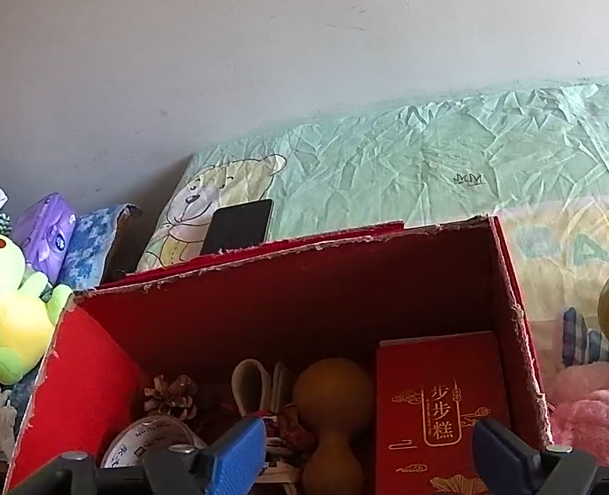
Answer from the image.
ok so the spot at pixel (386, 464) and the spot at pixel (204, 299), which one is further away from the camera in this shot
the spot at pixel (204, 299)
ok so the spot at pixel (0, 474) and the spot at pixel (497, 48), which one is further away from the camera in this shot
the spot at pixel (497, 48)
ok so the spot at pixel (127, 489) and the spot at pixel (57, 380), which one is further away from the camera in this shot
the spot at pixel (57, 380)
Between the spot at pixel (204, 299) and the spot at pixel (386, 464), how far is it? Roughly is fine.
0.16 m
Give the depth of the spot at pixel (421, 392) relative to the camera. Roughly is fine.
0.29 m
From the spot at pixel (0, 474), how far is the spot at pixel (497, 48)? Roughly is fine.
0.79 m
